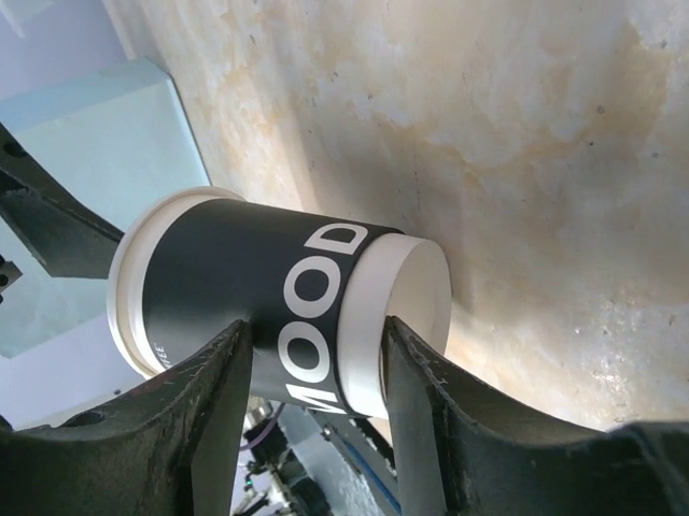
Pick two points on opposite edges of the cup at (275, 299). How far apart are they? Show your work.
Actual size ~ 12.7 cm
Edge pixels: (111, 268), (447, 333)
Size in the image = sqrt((447 - 111)**2 + (333 - 268)**2) = 342 px
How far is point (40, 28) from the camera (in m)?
0.61
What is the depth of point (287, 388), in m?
0.15
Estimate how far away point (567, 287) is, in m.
0.12
